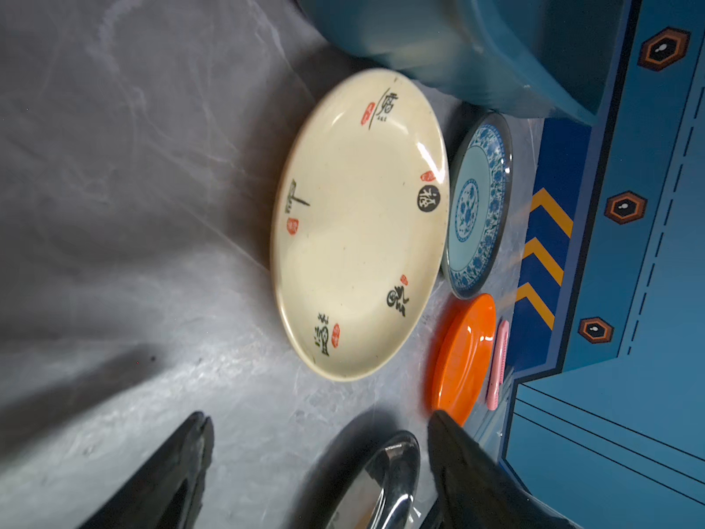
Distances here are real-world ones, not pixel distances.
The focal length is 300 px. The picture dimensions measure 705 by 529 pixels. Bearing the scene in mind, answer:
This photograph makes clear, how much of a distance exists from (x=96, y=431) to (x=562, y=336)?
27.36 inches

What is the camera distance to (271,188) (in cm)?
12.4

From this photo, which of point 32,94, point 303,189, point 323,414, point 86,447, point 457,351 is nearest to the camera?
point 32,94

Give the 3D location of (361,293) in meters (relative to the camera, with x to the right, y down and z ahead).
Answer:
(0.004, 0.017, 0.184)

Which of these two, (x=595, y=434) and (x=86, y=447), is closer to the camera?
(x=86, y=447)

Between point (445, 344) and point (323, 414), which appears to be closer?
point (323, 414)

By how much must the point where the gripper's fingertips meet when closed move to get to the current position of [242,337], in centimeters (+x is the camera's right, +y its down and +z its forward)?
(-3.7, -2.0, 3.2)

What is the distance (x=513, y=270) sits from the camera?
49.9 cm

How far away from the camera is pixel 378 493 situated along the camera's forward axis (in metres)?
0.23

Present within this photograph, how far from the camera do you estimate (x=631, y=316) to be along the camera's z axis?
0.53 m

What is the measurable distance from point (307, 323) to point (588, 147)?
0.57 m

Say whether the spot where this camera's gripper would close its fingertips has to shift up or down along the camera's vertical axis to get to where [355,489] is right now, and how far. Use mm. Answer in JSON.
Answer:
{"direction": "down", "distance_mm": 91}

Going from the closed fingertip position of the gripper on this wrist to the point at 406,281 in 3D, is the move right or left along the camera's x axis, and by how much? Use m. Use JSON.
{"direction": "right", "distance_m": 0.048}

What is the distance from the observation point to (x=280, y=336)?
0.14 metres

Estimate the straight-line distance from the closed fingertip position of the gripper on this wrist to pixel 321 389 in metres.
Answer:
0.09

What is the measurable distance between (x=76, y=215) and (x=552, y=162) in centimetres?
64.0

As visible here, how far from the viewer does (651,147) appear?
1.550 ft

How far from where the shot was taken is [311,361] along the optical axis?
13.7 cm

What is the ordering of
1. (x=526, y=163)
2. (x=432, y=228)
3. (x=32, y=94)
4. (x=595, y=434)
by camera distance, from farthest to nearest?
(x=595, y=434) > (x=526, y=163) > (x=432, y=228) > (x=32, y=94)

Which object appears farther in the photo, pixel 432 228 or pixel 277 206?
pixel 432 228

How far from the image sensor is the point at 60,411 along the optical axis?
80 mm

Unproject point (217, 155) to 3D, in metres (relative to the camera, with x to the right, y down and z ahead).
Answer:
(-0.050, -0.037, 0.103)

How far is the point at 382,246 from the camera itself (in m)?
0.19

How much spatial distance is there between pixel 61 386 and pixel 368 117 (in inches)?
6.27

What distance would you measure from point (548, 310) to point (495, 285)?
24.0cm

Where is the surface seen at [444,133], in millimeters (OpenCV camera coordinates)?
(69, -94, 237)
